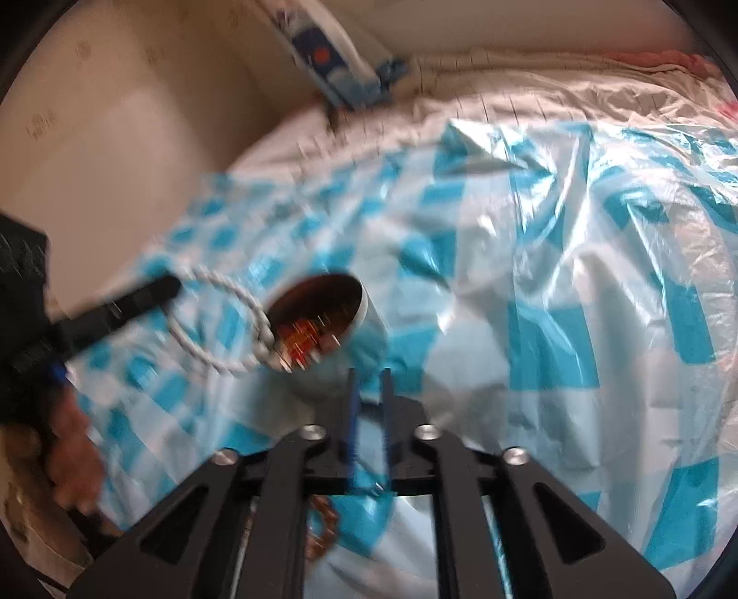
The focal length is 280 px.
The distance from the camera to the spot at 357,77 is 65 cm.
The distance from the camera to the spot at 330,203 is 46 cm.
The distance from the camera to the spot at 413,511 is 12 cm.
